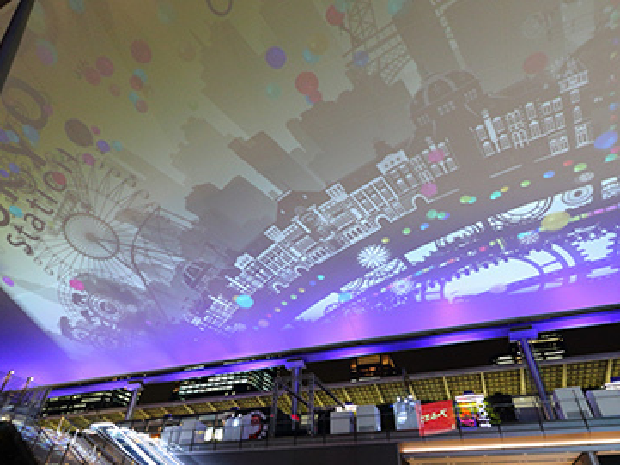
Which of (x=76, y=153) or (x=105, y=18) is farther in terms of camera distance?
(x=76, y=153)

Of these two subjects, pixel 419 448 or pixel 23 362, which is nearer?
pixel 419 448

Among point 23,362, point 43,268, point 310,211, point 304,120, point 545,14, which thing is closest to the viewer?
point 545,14

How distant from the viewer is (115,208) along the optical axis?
902 cm

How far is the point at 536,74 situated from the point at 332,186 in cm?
391

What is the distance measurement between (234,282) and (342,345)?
5.52m

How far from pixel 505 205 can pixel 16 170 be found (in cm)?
1033

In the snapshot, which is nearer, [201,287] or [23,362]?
[201,287]

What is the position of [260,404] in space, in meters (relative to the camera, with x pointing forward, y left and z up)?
(19.93, 2.54, -8.82)

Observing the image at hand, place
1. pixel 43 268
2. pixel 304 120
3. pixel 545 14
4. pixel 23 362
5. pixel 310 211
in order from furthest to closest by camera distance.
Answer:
1. pixel 23 362
2. pixel 43 268
3. pixel 310 211
4. pixel 304 120
5. pixel 545 14

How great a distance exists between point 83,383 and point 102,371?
4.89 metres

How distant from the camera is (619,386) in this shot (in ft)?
33.1

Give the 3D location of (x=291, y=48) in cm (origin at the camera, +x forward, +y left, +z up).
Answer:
(667, 30, 283)

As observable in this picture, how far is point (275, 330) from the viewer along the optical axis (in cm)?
1308

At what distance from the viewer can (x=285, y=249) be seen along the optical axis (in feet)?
32.1

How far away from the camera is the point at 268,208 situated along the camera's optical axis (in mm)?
8883

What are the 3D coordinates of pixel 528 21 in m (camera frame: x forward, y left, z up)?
(6.15, -3.15, 3.00)

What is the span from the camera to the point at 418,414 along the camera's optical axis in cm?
1061

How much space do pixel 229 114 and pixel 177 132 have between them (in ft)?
3.60

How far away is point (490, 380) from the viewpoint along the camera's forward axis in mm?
17277

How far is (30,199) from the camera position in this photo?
9158 millimetres

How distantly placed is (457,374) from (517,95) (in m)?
13.3

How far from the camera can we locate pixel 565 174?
8.00 metres
